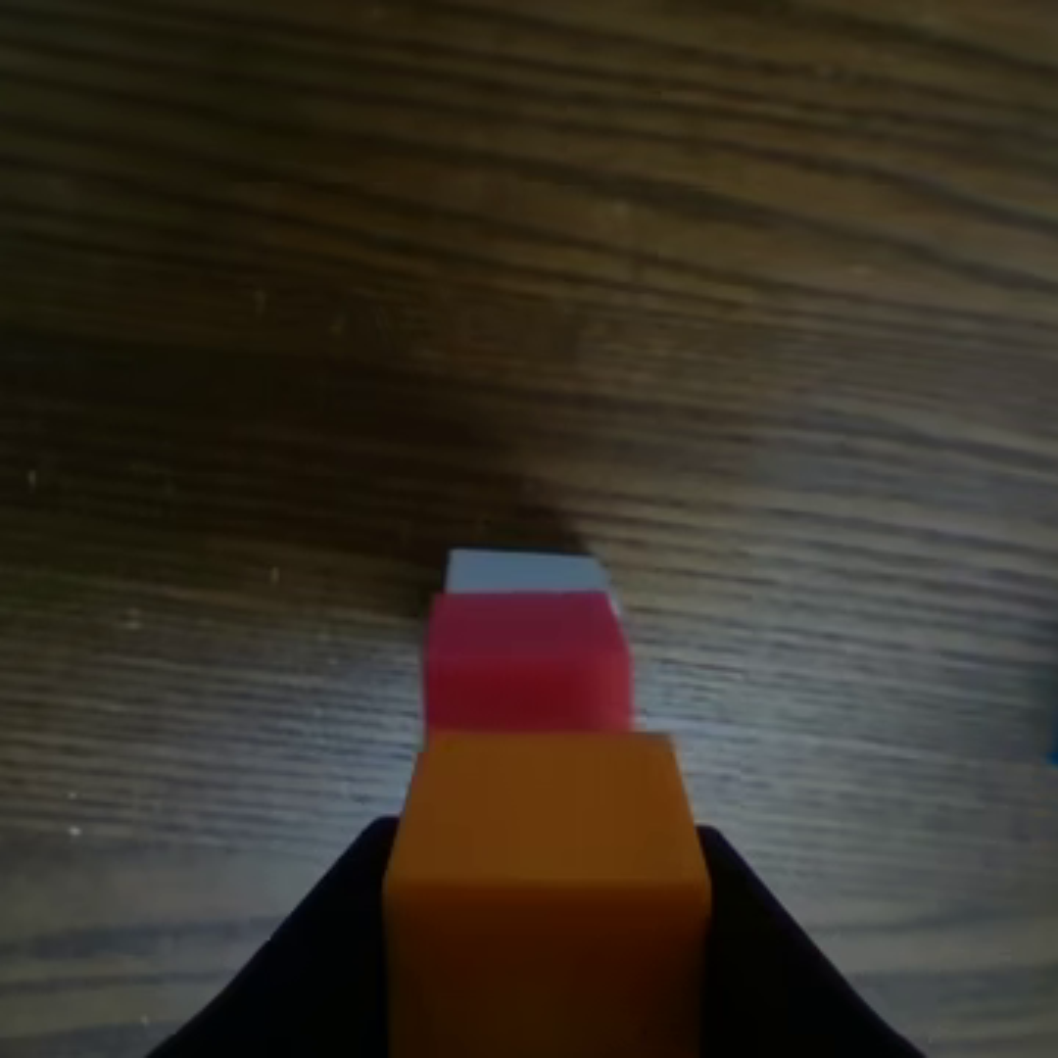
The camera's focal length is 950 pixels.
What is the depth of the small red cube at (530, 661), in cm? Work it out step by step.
Physical size ~ 2.7 cm
Endpoints: (424, 661), (630, 661)
Size in pixels = 630 - 424 = 206 px
Distance from the camera = focal length * physical size / size in pixels = 950 * 2.7 / 206 = 12.5 cm
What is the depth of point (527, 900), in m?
0.08
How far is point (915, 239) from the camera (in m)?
0.16
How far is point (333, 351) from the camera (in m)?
0.16
